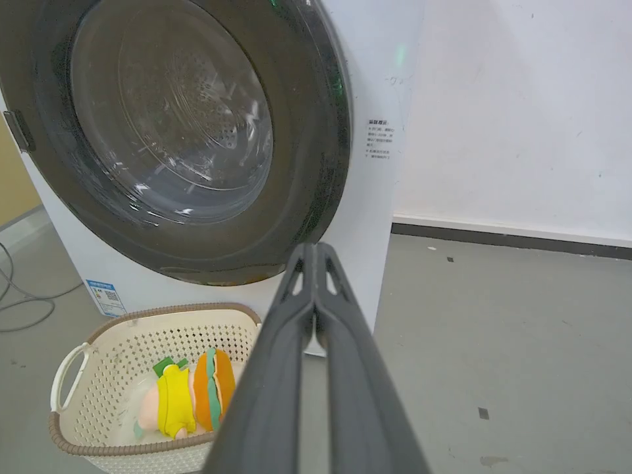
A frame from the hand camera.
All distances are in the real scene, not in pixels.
From the spot at pixel column 487, row 193 to the spot at pixel column 74, row 273 it is 120.3 centimeters.
The depth of the spot at pixel column 487, row 193 exceeds that of the spot at pixel column 367, row 253 by 44.0 centimeters.
The Euclidean distance from the spot at pixel column 14, row 239 to the spot at pixel column 89, row 263 measures 67.7 centimeters.
The depth at the spot at pixel column 100, row 304 is 70.4 centimeters.
A straight line from the spot at pixel column 295, row 212 to the spot at pixel column 100, row 304 would be 57.6 centimeters long.
